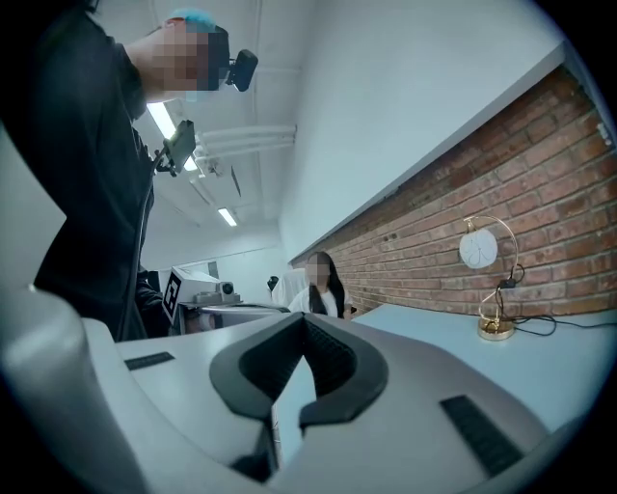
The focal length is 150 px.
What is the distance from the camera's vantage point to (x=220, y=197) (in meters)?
2.708

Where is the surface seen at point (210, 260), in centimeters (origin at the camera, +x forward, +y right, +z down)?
(406.7, -296.4, 59.9)

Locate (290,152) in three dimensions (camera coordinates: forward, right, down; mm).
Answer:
(2113, -234, -1427)

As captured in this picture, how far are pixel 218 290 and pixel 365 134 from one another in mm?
941

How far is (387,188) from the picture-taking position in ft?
2.203

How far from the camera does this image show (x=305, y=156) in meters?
1.581

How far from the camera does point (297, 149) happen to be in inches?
70.02

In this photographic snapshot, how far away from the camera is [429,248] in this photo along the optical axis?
59.8cm

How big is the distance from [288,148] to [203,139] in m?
1.286

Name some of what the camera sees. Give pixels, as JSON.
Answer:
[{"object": "seated person", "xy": [324, 285]}]

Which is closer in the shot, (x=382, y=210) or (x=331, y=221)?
(x=382, y=210)

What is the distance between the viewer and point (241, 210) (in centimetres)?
396.9

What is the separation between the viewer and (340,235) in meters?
1.458

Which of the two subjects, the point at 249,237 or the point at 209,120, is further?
the point at 249,237

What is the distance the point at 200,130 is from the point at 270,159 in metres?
1.254

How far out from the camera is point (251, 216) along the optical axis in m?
4.557

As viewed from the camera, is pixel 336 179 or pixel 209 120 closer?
pixel 336 179

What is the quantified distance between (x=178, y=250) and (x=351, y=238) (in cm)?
506.2
